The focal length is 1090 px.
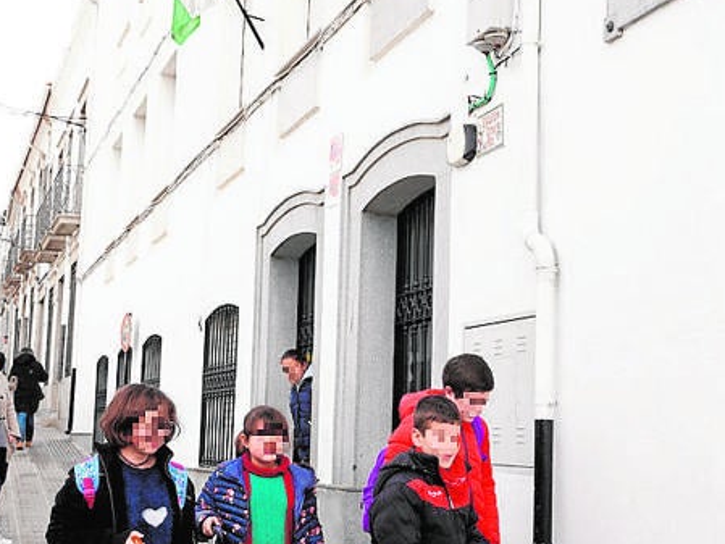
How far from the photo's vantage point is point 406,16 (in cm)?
760

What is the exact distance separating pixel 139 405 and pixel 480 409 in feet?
5.13

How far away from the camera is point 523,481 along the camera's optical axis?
551 cm

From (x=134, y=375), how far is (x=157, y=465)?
12890 millimetres

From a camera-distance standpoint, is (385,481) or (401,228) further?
(401,228)

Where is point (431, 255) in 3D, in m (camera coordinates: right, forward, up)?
(0.48, 7.68, 0.10)

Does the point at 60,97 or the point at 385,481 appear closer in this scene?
the point at 385,481

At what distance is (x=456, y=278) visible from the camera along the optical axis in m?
6.55

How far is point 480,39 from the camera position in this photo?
20.5 ft

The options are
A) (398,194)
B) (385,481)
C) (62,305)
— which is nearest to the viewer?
(385,481)

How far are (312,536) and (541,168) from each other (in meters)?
2.31

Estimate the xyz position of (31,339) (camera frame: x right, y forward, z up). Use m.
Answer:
(-10.95, 35.63, -2.26)

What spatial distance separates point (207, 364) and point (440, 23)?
624 cm

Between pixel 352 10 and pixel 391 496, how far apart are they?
5487mm

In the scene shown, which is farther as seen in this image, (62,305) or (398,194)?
(62,305)

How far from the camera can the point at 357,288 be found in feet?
26.7

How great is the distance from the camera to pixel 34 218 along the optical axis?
3169cm

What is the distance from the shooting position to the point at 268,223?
10.4 metres

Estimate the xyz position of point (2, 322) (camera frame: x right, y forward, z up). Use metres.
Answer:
(-17.05, 51.06, -2.40)

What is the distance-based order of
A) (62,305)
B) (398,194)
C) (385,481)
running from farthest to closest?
(62,305) → (398,194) → (385,481)

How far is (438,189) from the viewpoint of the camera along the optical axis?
692cm

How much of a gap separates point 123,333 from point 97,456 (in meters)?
13.5

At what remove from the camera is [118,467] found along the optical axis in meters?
3.98
